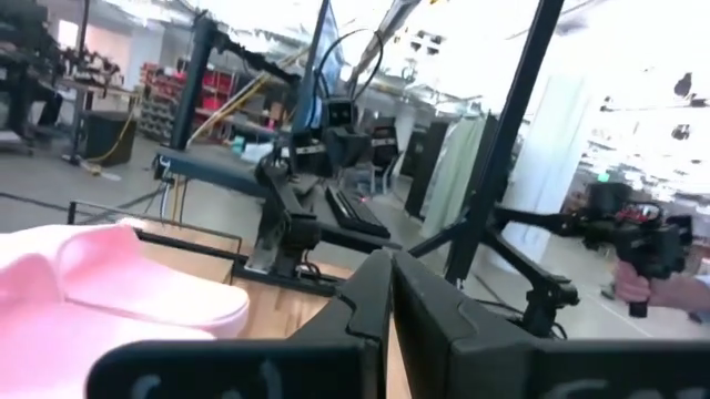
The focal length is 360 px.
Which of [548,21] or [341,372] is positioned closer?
[341,372]

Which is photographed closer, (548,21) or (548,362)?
(548,362)

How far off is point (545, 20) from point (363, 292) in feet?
2.373

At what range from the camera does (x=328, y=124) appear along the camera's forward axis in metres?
0.635

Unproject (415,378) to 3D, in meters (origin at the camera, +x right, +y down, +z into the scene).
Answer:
(0.012, 0.038, 0.078)

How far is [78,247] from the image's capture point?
35.1 centimetres

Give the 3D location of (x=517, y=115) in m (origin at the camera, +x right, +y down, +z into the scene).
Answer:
(0.306, -0.168, 0.687)

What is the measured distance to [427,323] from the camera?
6.9 cm

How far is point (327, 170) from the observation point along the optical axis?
0.621m

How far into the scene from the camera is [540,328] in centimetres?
79.0

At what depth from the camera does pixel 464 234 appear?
748 mm

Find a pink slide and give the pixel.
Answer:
(111,300)

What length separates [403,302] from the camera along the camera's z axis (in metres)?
0.086

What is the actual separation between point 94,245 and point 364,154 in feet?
1.282

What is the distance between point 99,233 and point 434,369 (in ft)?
1.410

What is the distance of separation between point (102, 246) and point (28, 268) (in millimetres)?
97

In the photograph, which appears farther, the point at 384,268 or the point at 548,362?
the point at 384,268

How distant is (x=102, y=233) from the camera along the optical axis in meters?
0.384
